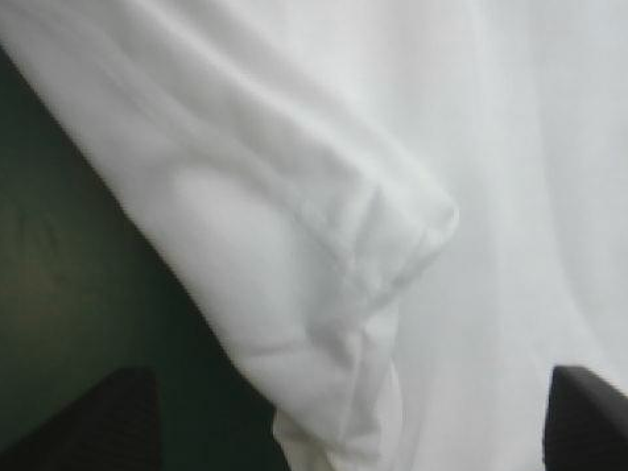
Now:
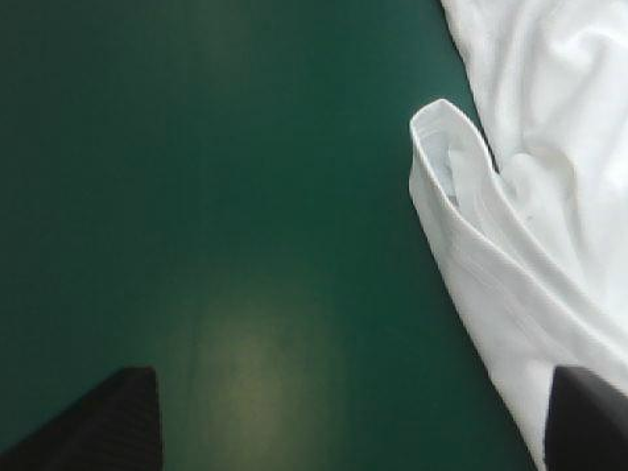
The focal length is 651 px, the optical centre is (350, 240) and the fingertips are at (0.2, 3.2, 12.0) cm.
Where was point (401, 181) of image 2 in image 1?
out of view
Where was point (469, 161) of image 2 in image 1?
out of view
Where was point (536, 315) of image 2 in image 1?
[160, 77]
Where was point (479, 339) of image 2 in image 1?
[85, 142]
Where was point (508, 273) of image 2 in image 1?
out of view
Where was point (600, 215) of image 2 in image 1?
out of view
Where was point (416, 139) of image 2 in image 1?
out of view
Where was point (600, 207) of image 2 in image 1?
out of view
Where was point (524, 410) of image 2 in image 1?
[184, 259]
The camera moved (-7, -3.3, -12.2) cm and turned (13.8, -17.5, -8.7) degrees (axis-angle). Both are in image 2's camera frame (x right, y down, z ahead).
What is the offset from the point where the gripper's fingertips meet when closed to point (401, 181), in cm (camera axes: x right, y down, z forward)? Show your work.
Same point in image 1: out of view, so can't triangulate
Depth ≈ 33.2 cm
Right of the camera = (x - centre x) × depth / focal length = (401 - 350) × 33.2 / 651 = 2.6 cm
Down from the camera = (y - centre y) × depth / focal length = (181 - 240) × 33.2 / 651 = -3.0 cm
Offset = (right, down, depth) - fingertips = (2.6, -3.0, 33.2) - (0.2, 3.2, 12.0) = (2.4, -6.2, 21.2) cm
Is that point where the fingertips would close? no
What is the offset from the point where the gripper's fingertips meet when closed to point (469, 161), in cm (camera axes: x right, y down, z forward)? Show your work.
Same point in image 1: out of view, so can't triangulate
Depth ≈ 30.3 cm
Right of the camera = (x - centre x) × depth / focal length = (469 - 350) × 30.3 / 651 = 5.5 cm
Down from the camera = (y - centre y) × depth / focal length = (161 - 240) × 30.3 / 651 = -3.7 cm
Offset = (right, down, depth) - fingertips = (5.5, -3.7, 30.3) - (0.2, 3.2, 12.0) = (5.3, -6.9, 18.3) cm
Is that point where the fingertips would close? no
